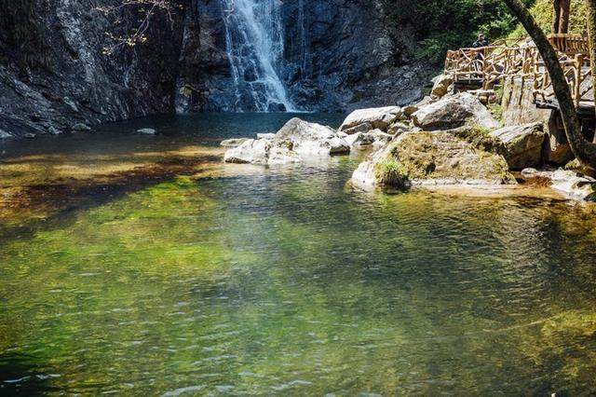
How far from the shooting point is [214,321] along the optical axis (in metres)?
6.99

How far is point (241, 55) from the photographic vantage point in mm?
40531

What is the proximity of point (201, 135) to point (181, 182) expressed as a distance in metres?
10.5

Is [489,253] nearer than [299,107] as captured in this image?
Yes

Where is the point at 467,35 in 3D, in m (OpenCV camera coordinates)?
(10.72, -10.25, 38.12)

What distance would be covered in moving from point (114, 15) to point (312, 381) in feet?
101

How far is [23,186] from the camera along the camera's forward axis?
1422cm

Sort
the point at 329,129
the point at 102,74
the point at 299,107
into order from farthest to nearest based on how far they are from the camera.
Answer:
the point at 299,107
the point at 102,74
the point at 329,129

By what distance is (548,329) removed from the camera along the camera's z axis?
6727 mm

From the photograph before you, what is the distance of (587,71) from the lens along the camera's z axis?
15062 millimetres

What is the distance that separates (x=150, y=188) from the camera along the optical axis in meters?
14.5

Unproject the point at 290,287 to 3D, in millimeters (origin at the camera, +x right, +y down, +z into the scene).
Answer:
(-105, 1184, 8047)

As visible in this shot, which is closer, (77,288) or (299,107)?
(77,288)

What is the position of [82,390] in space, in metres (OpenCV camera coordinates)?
(-1.96, 1.74, 5.48)

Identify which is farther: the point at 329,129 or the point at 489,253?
the point at 329,129

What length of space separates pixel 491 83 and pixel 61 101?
1866cm

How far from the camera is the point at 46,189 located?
14000 millimetres

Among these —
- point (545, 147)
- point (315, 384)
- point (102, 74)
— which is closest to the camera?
point (315, 384)

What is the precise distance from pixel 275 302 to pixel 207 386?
2075mm

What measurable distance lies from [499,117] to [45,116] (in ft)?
60.6

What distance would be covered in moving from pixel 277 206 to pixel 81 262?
185 inches

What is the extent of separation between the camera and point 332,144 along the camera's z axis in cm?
2086

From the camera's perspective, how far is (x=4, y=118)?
24250 millimetres
